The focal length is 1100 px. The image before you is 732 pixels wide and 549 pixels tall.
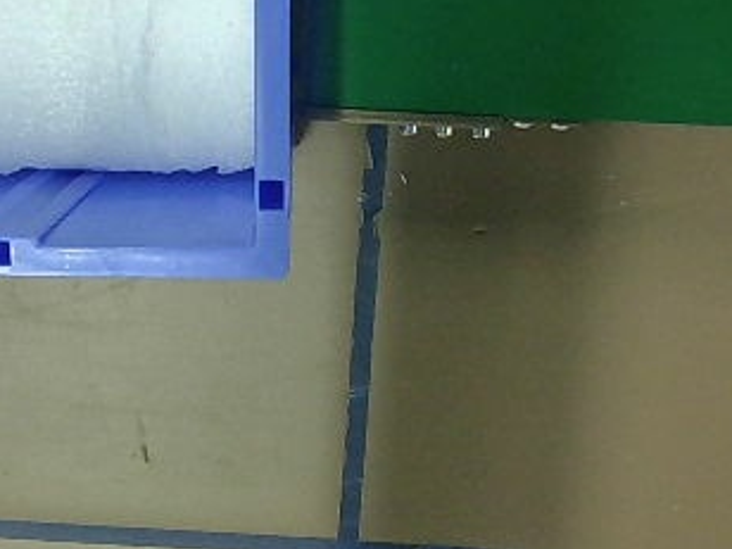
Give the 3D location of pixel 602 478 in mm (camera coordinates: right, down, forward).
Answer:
(114, 99, 556)

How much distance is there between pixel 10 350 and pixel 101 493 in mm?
85

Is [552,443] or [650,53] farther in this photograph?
[552,443]

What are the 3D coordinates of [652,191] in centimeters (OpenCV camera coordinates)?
(13.1, -3.9, 52.1)

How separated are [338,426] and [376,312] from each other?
60mm

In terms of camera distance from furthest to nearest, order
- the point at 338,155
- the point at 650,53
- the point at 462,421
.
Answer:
the point at 462,421
the point at 338,155
the point at 650,53

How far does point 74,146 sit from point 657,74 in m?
0.241

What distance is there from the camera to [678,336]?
53.9 centimetres

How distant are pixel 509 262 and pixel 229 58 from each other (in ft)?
0.541

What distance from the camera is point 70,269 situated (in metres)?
0.370

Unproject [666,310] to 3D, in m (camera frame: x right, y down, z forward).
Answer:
(0.141, 0.016, 0.536)

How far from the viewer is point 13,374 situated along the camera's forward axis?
1.724 ft

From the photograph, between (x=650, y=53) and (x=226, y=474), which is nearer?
(x=650, y=53)

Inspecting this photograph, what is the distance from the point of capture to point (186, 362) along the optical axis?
529 millimetres

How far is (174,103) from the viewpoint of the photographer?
0.463 meters

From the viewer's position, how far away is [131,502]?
54.6 cm

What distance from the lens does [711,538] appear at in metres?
0.567

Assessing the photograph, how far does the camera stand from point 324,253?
0.519m

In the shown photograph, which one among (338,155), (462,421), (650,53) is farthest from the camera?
(462,421)

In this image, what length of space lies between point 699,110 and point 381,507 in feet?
0.804

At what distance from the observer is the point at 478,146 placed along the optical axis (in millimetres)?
510

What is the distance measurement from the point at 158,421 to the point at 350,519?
0.351 feet

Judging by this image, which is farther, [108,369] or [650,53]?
[108,369]
